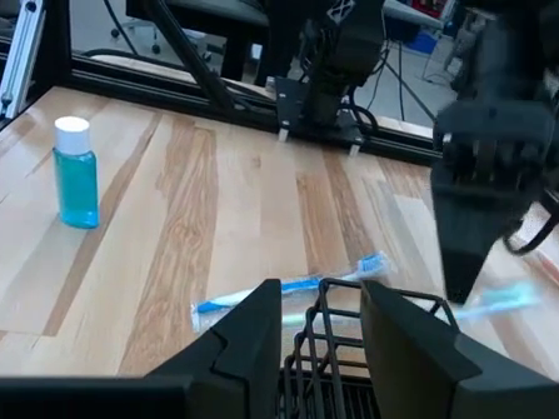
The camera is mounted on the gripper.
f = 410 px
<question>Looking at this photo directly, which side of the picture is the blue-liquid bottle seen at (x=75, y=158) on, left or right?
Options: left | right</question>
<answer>left</answer>
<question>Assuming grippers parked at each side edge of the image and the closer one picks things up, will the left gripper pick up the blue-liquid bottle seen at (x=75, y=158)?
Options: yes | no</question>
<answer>yes</answer>
